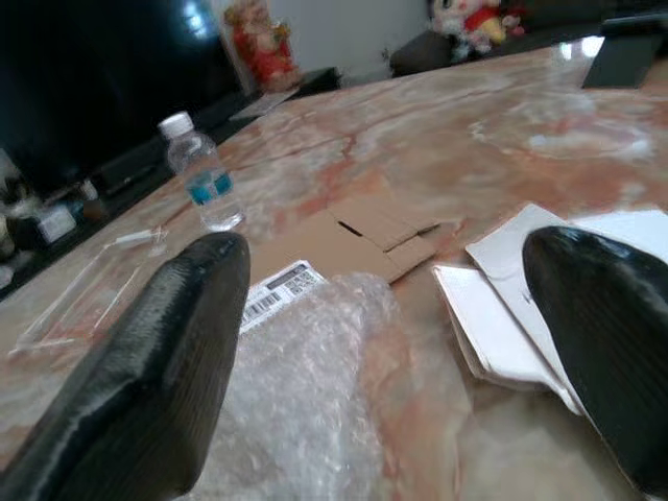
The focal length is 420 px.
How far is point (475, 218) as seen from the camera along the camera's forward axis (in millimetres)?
358

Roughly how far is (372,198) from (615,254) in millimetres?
359

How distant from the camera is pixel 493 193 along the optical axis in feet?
1.253

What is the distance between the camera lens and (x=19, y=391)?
1.169 ft

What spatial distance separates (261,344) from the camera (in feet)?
0.760

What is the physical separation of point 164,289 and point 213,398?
0.072 feet

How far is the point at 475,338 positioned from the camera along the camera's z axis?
22.2 cm

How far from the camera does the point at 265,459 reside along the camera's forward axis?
0.600ft

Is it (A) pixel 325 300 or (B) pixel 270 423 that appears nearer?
(B) pixel 270 423

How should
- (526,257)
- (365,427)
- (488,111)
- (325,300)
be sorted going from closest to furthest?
(526,257) → (365,427) → (325,300) → (488,111)

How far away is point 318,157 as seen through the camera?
0.604 meters

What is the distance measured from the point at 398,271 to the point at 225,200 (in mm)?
246

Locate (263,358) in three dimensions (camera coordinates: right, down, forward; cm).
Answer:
(-3.6, 5.8, 22.2)

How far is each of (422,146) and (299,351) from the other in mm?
376

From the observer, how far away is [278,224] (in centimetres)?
46.4

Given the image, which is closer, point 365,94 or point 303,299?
point 303,299

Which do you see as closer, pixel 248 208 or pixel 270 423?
pixel 270 423

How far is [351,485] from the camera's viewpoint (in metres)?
0.171

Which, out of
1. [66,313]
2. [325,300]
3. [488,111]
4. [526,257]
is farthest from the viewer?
[488,111]

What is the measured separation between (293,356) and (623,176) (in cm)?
30.9

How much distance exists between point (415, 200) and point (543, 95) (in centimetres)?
26.8

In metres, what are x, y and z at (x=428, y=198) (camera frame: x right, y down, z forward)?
(0.093, -0.046, 0.408)

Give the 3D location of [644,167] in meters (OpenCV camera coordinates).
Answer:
(0.256, -0.065, 0.345)
